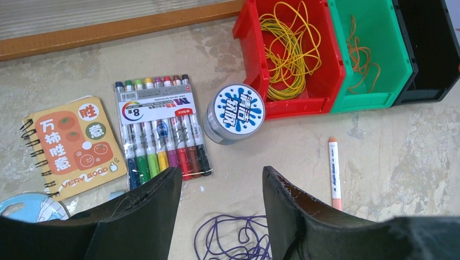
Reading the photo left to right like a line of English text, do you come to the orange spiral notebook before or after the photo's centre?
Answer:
Before
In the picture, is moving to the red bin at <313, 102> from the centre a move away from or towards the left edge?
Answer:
Away from
